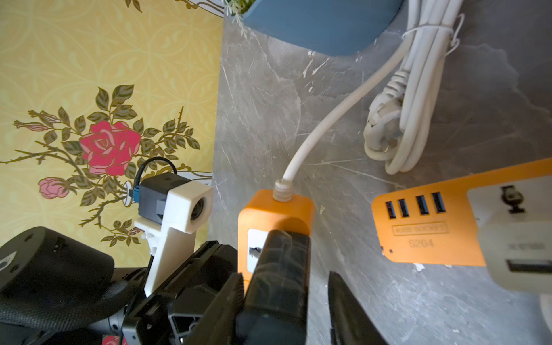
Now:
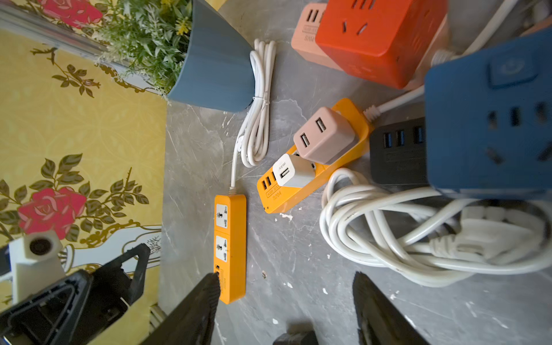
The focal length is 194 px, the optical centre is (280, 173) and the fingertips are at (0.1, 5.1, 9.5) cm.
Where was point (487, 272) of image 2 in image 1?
out of view
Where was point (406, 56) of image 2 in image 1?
out of view
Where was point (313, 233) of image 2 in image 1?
[471, 319]
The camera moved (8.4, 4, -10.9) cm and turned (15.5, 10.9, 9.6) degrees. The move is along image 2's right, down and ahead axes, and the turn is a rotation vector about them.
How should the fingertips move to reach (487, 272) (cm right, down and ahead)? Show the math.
Same point in image 1: out of view, so can't triangulate
Depth by eye ≈ 12.4 cm
Right of the camera ≈ 13.3 cm
Down from the camera ≈ 6.0 cm
Offset = (right, down, depth) - fingertips = (13.3, 6.0, 12.4) - (0.1, 5.1, 9.5) = (13.2, 0.9, 2.9) cm
Between the fingers? no
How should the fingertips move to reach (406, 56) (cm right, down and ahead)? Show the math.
Same point in image 1: out of view, so can't triangulate
Depth by eye ≈ 13.5 cm
Right of the camera ≈ 8.8 cm
Down from the camera ≈ -7.6 cm
Offset = (right, down, depth) - fingertips = (8.8, -7.6, 13.5) - (0.1, 5.1, 9.5) = (8.7, -12.7, 4.0) cm
Between the fingers? no
